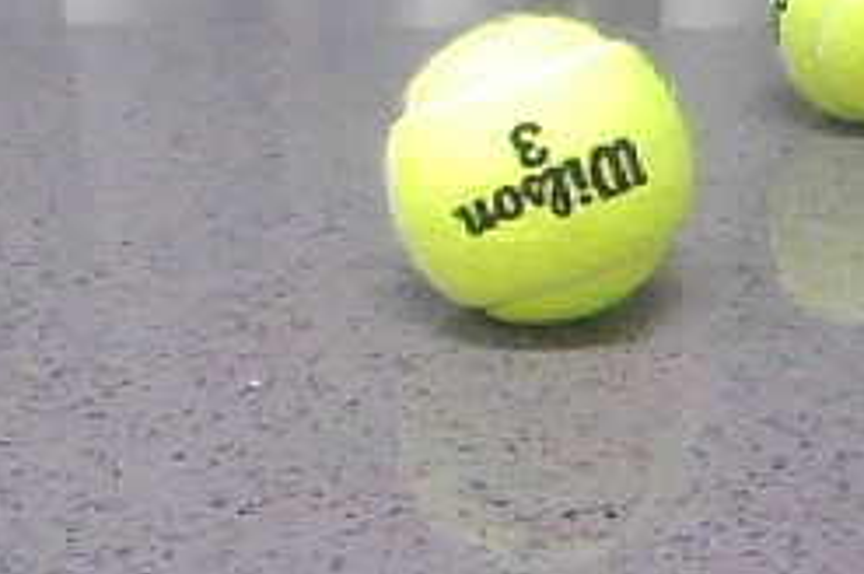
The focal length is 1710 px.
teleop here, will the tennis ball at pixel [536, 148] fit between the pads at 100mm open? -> yes
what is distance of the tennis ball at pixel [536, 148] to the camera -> approximately 359mm
